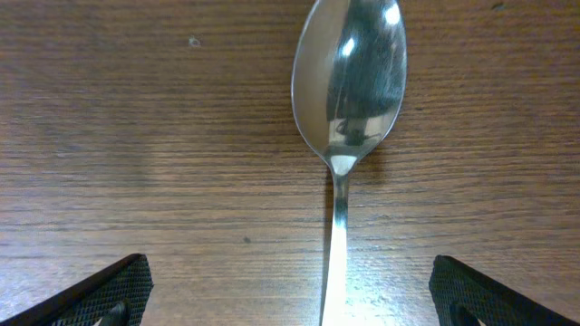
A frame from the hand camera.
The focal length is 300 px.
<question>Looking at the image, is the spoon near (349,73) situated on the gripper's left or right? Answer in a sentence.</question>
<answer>To line up with the spoon near (349,73), the gripper must shift right.</answer>
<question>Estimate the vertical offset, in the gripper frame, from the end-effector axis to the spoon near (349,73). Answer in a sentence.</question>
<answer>The gripper's vertical error to the spoon near (349,73), expressed in its own frame, is 57mm up.</answer>
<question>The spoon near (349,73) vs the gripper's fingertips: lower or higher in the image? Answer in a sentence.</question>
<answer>The spoon near (349,73) is higher in the image.</answer>
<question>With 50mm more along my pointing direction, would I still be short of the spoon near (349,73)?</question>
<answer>No.</answer>
